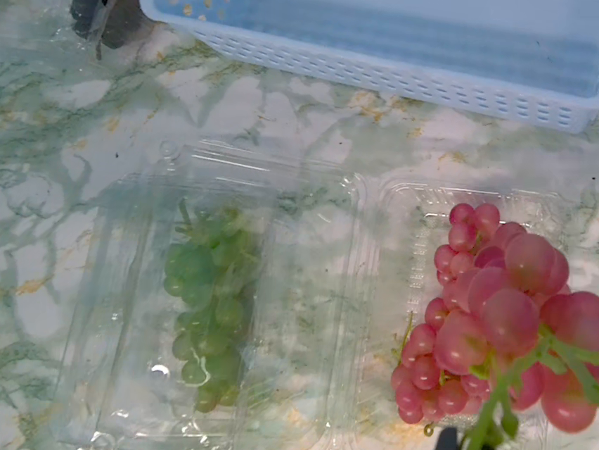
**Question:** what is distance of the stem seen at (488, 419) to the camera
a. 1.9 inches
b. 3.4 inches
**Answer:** b

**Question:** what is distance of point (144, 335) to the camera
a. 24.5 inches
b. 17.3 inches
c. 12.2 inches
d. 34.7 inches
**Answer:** b

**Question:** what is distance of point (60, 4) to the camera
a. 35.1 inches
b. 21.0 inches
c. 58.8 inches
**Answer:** b

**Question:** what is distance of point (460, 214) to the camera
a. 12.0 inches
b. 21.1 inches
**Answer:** a

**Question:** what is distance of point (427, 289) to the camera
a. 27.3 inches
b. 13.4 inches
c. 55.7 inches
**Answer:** b

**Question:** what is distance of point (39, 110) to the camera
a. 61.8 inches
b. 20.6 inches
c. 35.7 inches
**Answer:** b

